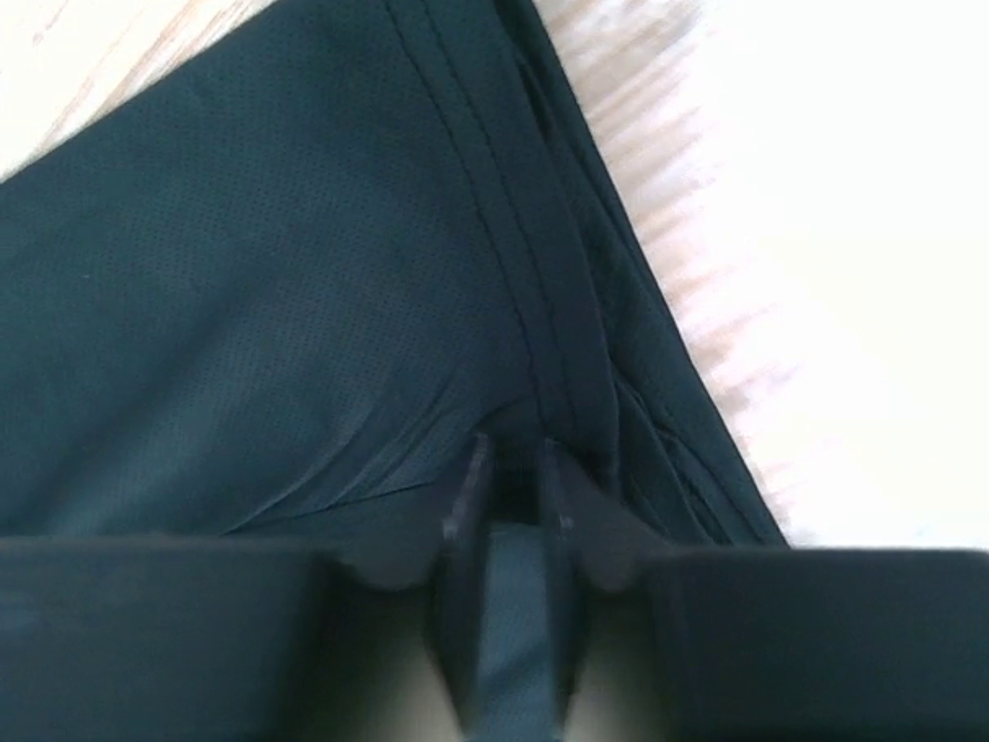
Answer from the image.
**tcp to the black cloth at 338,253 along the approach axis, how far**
~3.4 cm.

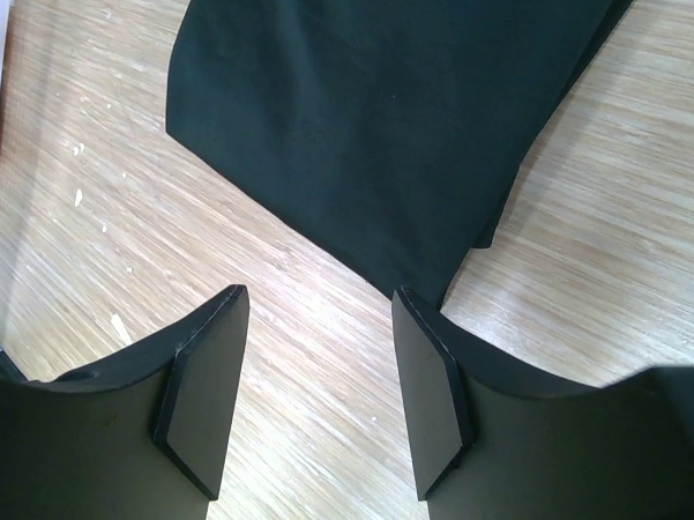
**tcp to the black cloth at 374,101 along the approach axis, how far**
~12.5 cm.

